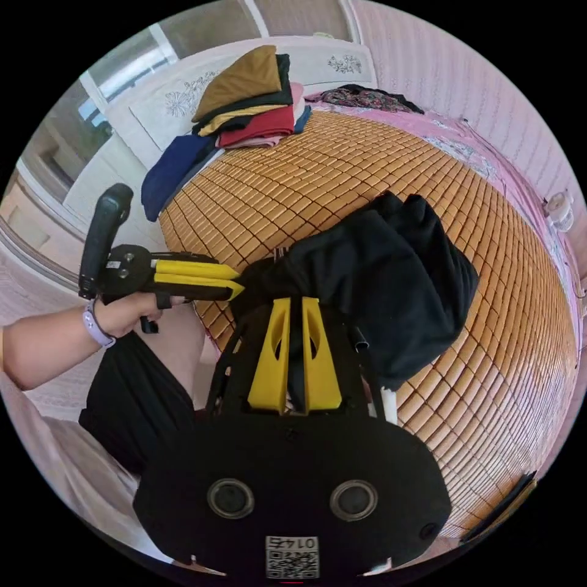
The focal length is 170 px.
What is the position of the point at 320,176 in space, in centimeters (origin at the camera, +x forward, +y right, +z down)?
(29.8, 5.9, -25.2)

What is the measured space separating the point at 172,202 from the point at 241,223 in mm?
335

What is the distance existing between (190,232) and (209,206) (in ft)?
0.248

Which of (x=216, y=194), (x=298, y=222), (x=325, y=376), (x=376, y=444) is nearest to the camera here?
(x=376, y=444)

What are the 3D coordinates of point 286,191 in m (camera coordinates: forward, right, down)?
(0.297, -0.011, -0.210)

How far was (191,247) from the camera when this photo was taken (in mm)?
304

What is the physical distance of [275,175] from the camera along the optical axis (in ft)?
1.059

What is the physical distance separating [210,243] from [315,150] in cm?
34.8

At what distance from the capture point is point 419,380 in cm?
17.0

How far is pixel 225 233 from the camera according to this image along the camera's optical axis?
291 mm

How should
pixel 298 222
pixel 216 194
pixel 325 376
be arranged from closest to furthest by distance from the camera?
pixel 325 376 → pixel 298 222 → pixel 216 194

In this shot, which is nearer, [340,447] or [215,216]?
[340,447]

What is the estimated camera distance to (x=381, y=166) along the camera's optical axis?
0.282 m

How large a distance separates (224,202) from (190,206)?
12.0 cm

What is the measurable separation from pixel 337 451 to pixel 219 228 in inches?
13.99

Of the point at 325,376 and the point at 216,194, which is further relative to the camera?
the point at 216,194

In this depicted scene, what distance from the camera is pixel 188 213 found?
0.352 metres

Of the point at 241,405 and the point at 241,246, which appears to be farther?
the point at 241,246

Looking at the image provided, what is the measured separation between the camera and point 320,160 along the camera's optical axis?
321mm

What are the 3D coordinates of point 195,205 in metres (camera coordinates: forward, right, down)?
(0.357, -0.245, -0.236)

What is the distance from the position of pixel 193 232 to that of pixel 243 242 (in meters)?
0.146

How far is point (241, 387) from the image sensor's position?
0.063 m

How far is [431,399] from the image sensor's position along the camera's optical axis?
0.156m
